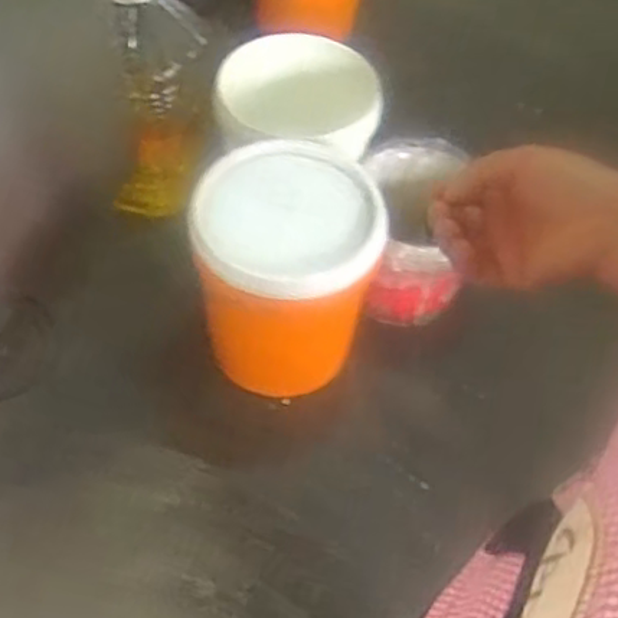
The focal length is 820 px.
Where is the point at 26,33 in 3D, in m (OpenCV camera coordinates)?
(-0.584, -0.569, 1.658)

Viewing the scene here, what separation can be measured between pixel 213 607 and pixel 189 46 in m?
0.991

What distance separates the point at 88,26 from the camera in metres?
1.661

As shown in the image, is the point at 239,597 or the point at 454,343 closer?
the point at 239,597

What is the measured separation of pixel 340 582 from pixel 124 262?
866 millimetres

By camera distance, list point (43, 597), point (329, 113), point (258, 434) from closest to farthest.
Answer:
point (43, 597), point (258, 434), point (329, 113)

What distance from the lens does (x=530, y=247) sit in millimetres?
475

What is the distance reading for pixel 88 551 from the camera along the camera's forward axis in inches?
51.45

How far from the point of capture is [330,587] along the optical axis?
4.321 feet

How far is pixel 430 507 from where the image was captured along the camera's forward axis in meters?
1.398

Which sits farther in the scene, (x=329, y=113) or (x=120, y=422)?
(x=329, y=113)

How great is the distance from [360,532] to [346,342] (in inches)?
12.73

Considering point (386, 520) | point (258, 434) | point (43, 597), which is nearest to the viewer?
point (43, 597)

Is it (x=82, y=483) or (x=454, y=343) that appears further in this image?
(x=454, y=343)

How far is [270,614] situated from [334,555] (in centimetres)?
13.8

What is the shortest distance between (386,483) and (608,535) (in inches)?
46.08

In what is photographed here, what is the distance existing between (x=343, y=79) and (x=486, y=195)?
1.258m

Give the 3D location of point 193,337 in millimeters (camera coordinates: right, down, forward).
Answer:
(-236, 58, 1688)

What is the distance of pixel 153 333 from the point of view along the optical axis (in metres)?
1.683

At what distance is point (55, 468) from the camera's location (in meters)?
1.391

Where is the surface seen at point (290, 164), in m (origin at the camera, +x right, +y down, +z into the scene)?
(-0.031, -0.239, 1.352)

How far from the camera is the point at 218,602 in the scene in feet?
4.220

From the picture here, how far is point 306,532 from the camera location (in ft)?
4.491
